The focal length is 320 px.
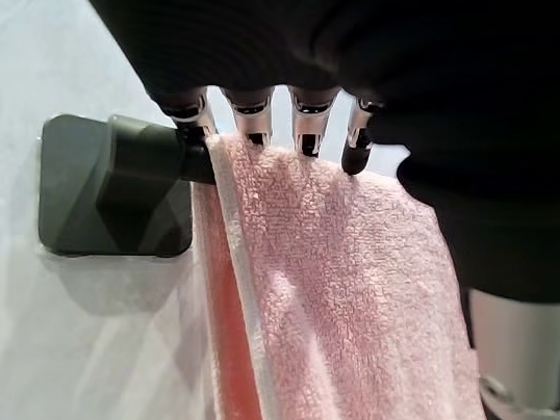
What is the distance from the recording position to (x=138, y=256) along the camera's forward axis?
0.549 feet

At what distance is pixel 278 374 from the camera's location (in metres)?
0.122

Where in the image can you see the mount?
(110, 185)

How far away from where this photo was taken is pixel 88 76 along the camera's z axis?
0.178 meters

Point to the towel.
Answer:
[339,292]

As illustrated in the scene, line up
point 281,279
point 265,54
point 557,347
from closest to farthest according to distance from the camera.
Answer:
1. point 557,347
2. point 265,54
3. point 281,279

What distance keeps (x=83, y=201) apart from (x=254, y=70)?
118 mm

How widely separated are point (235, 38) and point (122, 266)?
12.7 centimetres

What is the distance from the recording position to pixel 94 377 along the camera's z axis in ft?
0.476

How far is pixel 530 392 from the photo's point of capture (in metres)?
0.063

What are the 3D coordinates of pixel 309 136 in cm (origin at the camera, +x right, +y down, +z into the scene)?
(1.3, -3.2, 14.8)

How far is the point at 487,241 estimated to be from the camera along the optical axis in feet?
0.191

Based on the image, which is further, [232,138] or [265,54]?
[232,138]

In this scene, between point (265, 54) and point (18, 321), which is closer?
point (265, 54)

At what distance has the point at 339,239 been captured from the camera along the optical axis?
159 millimetres

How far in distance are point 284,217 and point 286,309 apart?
3.9 centimetres

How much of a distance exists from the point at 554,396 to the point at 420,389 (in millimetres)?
113

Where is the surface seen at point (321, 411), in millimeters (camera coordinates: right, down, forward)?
(17, 83, 127)

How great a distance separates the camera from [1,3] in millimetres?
166
